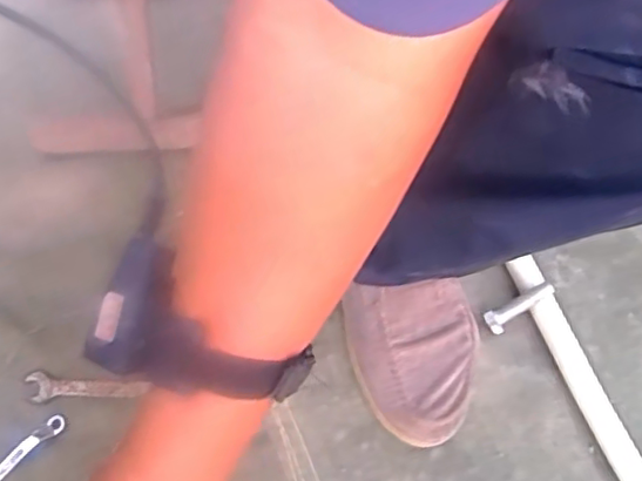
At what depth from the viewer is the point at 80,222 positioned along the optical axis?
610 mm

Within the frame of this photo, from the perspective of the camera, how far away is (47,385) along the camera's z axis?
53.4 centimetres

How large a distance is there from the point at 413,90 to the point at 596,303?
1.403ft

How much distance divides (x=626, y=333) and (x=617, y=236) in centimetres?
9.2

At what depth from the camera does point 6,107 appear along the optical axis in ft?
2.25

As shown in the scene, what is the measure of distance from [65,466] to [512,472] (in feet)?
1.14

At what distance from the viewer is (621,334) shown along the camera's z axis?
601mm

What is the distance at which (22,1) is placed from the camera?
773 millimetres

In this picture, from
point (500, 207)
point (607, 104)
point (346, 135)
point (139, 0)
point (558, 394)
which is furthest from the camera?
point (139, 0)

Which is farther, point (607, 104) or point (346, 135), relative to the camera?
point (607, 104)

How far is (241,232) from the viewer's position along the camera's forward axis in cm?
27.2

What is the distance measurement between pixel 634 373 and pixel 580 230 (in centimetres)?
26.9

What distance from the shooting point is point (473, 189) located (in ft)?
1.21

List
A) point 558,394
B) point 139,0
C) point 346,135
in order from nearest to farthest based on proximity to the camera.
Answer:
point 346,135
point 558,394
point 139,0

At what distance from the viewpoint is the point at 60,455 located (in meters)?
0.51

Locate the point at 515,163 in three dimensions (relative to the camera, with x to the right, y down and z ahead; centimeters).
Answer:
(8.9, -3.3, 34.1)

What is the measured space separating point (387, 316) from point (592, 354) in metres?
0.17

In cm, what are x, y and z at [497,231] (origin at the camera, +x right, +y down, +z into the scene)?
(9.3, -0.2, 38.8)

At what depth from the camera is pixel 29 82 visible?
690 mm

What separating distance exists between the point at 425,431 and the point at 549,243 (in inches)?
7.84

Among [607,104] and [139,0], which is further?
[139,0]

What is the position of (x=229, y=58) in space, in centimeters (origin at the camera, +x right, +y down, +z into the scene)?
(-3.5, -6.6, 26.8)

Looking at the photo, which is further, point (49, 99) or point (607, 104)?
point (49, 99)
